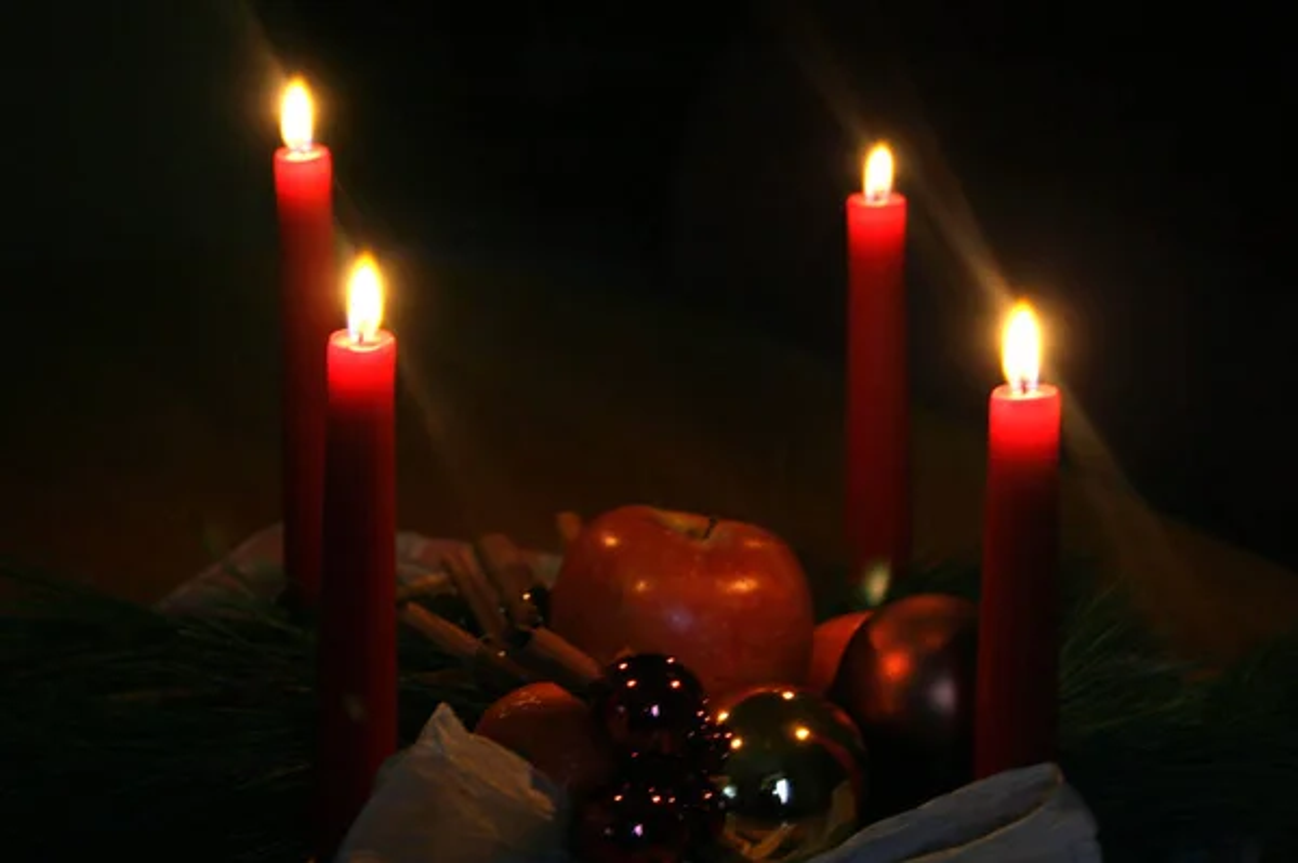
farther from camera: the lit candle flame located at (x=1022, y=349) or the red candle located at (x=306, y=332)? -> The red candle is the more distant one.
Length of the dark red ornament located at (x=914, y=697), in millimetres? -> About 66 millimetres.
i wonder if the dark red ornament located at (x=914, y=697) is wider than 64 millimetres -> no
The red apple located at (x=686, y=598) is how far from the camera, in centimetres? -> About 95.9 centimetres.
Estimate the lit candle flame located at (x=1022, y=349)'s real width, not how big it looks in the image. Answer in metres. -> About 0.011 metres across.
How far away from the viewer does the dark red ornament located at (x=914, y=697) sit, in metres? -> Approximately 0.928 metres.
